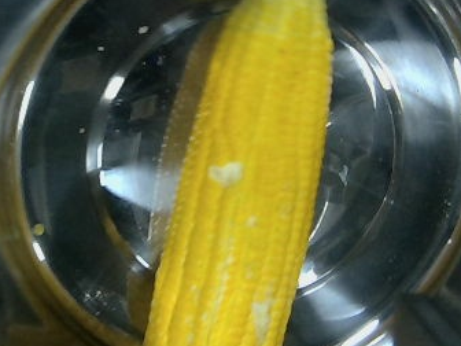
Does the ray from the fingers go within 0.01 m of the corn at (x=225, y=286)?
No
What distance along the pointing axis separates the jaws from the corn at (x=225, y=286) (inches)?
2.3 in
